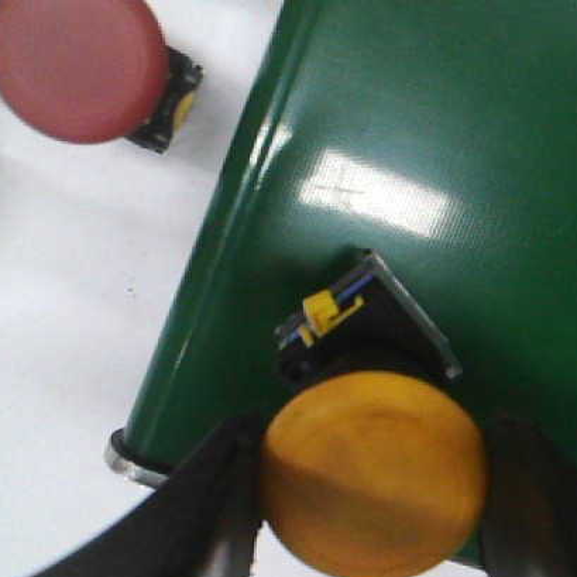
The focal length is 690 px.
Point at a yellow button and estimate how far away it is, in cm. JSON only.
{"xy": [374, 476], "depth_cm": 11.5}
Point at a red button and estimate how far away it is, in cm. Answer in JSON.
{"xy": [79, 67], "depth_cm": 15.3}
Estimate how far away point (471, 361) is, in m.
0.186
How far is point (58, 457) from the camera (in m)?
0.246
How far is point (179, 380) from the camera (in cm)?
17.5
